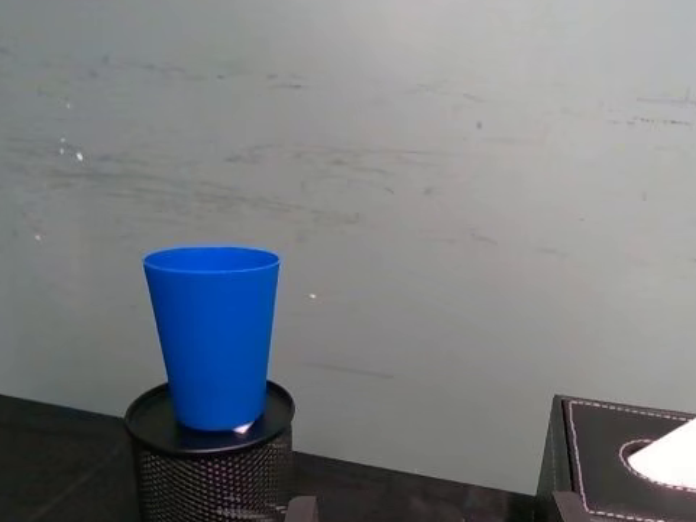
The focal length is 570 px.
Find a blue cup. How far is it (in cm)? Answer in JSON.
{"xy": [211, 292], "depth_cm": 24.7}
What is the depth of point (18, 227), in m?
0.780
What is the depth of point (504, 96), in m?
0.568
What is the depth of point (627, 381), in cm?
62.7
